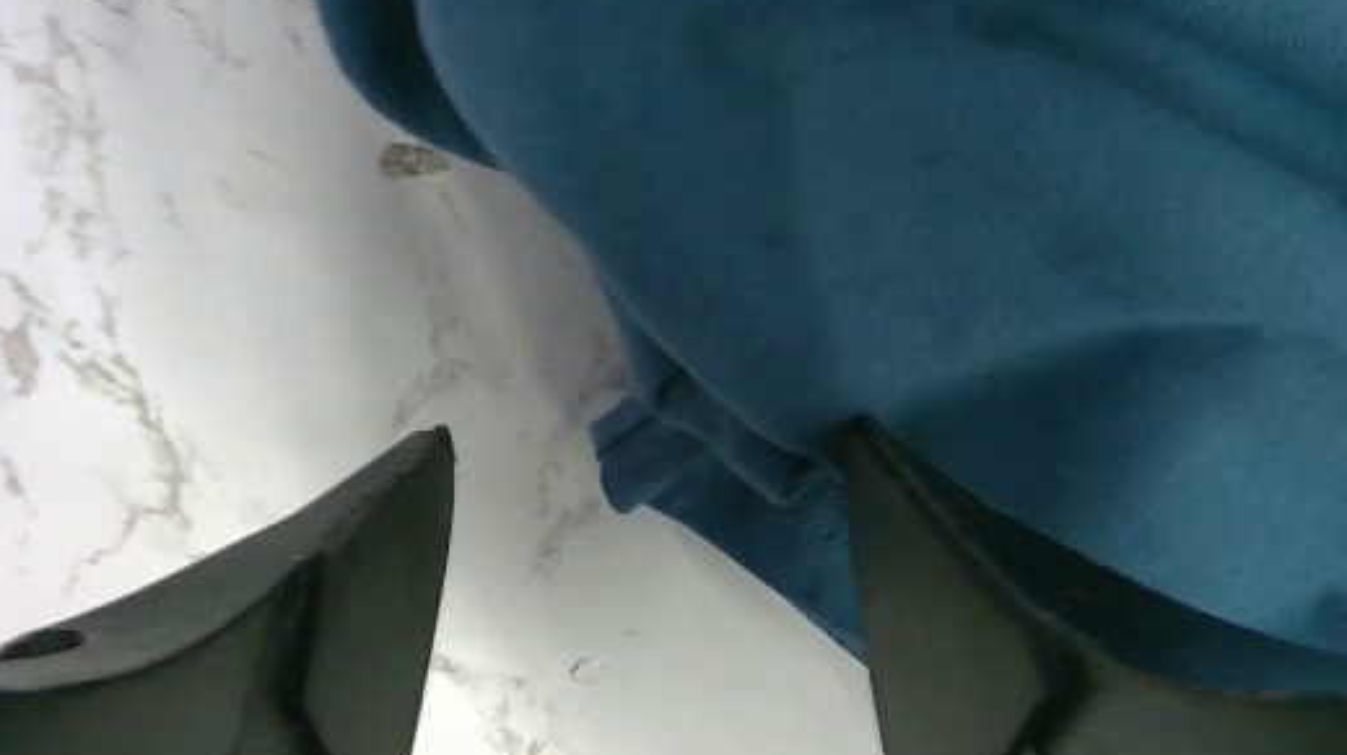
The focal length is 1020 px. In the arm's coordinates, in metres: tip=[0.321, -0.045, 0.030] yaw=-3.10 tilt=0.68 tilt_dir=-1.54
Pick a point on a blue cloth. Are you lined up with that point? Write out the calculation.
Blue cloth: at (979, 63)
Spot straight below the gripper: (644, 423)
Gap right in the image: about 0.039 m
Gap up in the image: about 0.053 m
Image right, in the arm's axes = (cos(yaw), sin(yaw)) = (cos(-3.10), sin(-3.10)) = (-0.999, -0.042)
Image up, in the arm's axes = (-sin(yaw), cos(yaw)) = (0.042, -0.999)
Move = gap right * image right + gap up * image up = 0.039 * (-0.999, -0.042) + 0.053 * (0.042, -0.999) = (-0.037, -0.055) m
Goal = tip + move = (0.321, -0.045) + (-0.037, -0.055) = (0.284, -0.100) m
Length of the move = sqrt((-0.037)^2 + (-0.055)^2) = 0.066 m
Lined up (within 0.02 m)? 0.066 >= 0.02, so no
